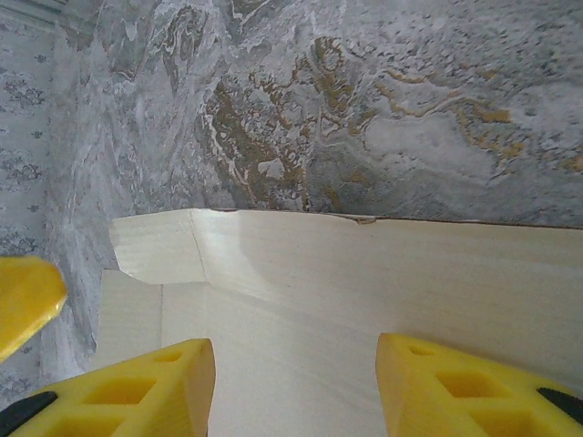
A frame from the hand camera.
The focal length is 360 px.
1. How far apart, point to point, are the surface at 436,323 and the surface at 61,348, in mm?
487
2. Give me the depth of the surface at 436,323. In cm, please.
8.7
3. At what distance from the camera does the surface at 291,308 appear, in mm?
126
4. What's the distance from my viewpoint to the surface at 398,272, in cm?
9.4
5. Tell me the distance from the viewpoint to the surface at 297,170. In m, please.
0.132
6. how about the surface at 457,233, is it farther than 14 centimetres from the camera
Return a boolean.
False
